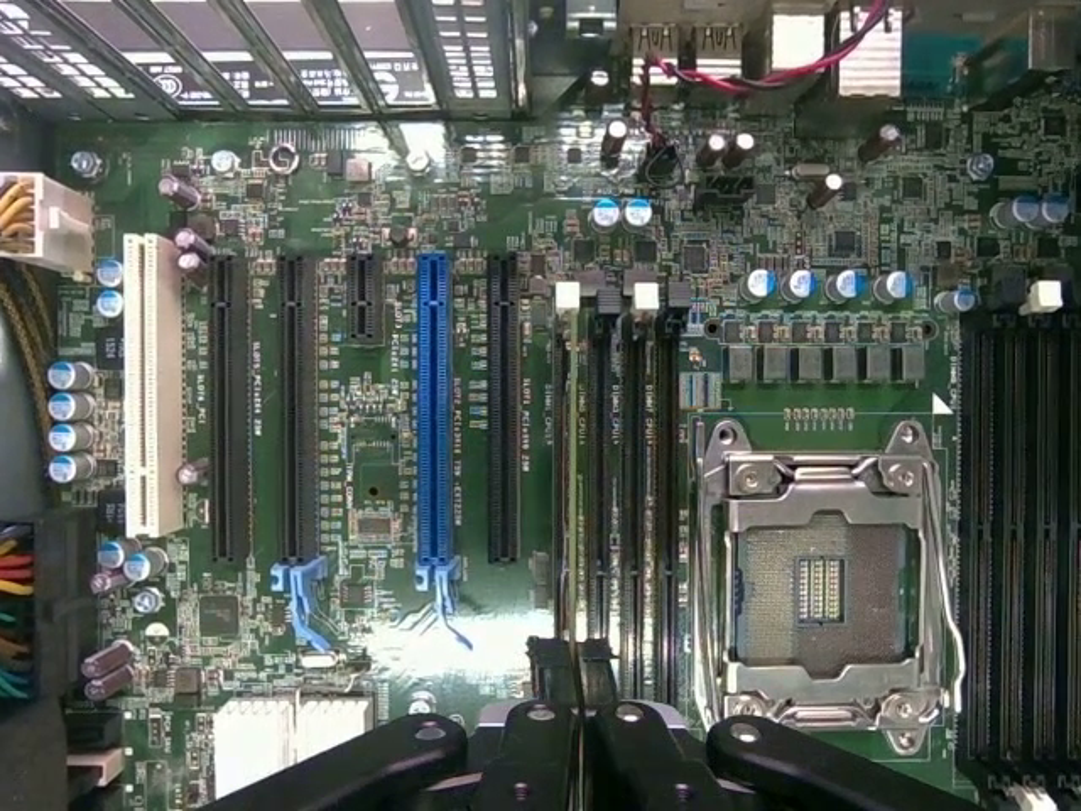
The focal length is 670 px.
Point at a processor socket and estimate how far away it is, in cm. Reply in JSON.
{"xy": [823, 620], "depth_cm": 20.1}
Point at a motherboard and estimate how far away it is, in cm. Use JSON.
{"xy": [451, 396], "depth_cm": 20.1}
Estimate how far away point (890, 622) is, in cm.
20.1
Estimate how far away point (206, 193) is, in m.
0.200
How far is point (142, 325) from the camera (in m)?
0.189
